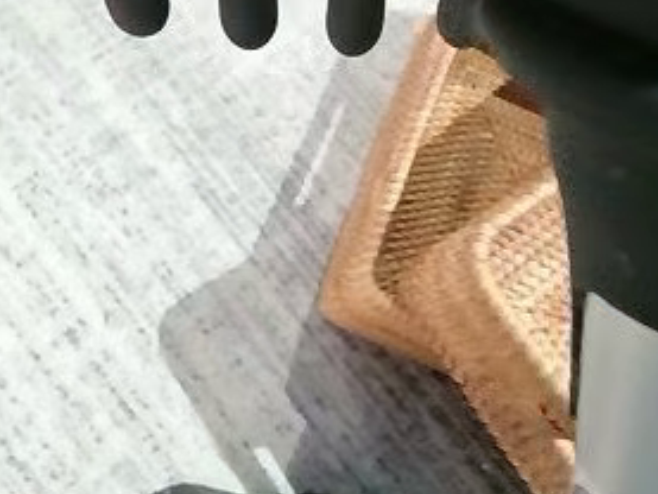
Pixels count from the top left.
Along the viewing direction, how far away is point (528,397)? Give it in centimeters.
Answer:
Somewhere near 34.4 cm.
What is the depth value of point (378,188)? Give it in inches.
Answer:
Roughly 18.5 in.
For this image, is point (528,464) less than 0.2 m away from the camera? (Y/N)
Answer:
N
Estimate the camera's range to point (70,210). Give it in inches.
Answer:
19.8 in or so.
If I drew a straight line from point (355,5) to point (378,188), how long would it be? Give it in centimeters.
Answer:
29.8 cm or so.
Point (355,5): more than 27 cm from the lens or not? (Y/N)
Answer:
N
